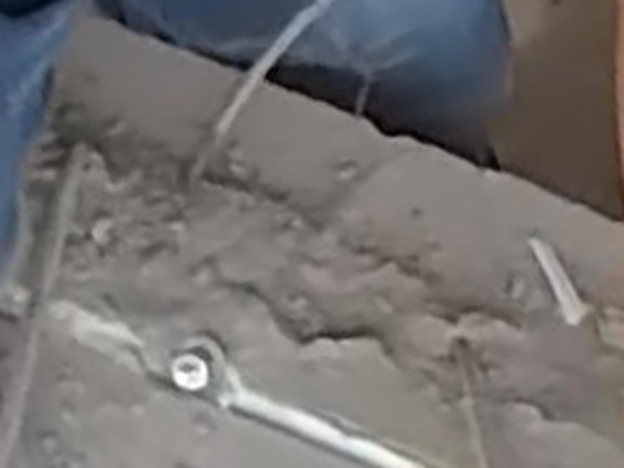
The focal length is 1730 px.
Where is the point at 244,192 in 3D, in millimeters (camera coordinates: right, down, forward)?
(-26, -16, 670)

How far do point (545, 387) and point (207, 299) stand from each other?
0.128 m

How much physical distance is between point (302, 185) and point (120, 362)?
106mm

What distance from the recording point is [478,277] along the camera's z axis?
0.667 m

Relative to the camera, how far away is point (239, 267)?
64.7 centimetres

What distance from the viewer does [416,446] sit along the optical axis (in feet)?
2.003

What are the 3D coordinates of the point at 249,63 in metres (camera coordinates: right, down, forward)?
(-0.024, -0.066, 0.677)

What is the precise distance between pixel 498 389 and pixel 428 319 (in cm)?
3.9

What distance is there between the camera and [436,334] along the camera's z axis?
639mm

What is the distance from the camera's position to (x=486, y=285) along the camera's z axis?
2.185 feet

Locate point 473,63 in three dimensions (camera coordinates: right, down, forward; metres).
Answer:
(0.071, -0.075, 0.763)

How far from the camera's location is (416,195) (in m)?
0.687

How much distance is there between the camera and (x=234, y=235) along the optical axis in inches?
25.78

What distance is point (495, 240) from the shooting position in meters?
0.678

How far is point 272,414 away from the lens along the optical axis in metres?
0.617
